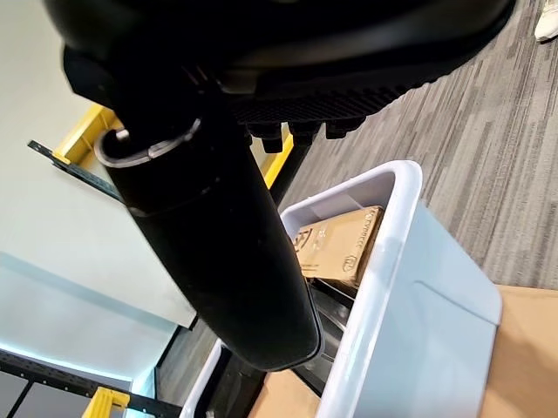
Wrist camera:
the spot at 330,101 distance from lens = 60 mm
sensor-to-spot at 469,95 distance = 992 mm
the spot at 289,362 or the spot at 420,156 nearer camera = the spot at 289,362
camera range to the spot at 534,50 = 827 mm
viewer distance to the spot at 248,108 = 63 mm
